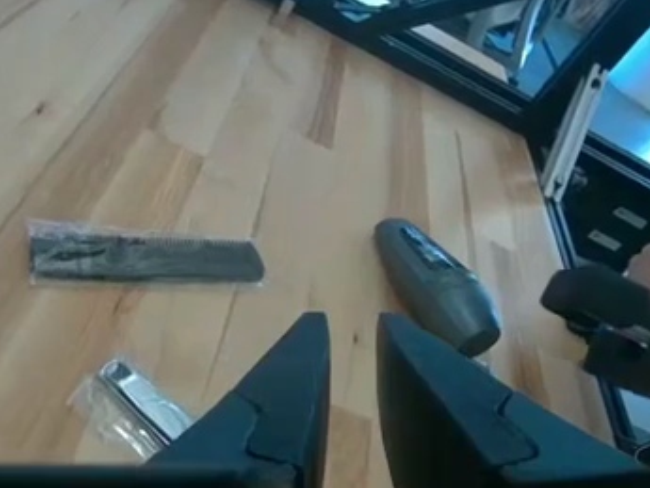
Question: Which is further off, the point at (110, 292) or the point at (541, 100)?
Answer: Of the point at (110, 292) and the point at (541, 100), the one sitting further away is the point at (541, 100).

Question: Next, the distance between the point at (110, 292) and the point at (176, 451).
Answer: Between the point at (110, 292) and the point at (176, 451), the distance is 25.6 cm.

Question: For this image, determine the depth of the point at (398, 441).
Answer: The camera is separated from the point at (398, 441) by 9.0 cm.

Question: What depth does the camera see the point at (87, 439) at?
Answer: The range from the camera to the point at (87, 439) is 24.9 cm.

Question: Next, the distance between the point at (398, 441) and the point at (112, 34).
Answer: The straight-line distance between the point at (398, 441) and the point at (112, 34) is 43.8 cm.

Question: Tell me the distance between the camera and the point at (475, 242).
Answer: The range from the camera to the point at (475, 242) is 49.9 cm.

Question: Depth of the point at (176, 451) from the viewer?
Answer: The distance between the lens and the point at (176, 451) is 6.1 cm.

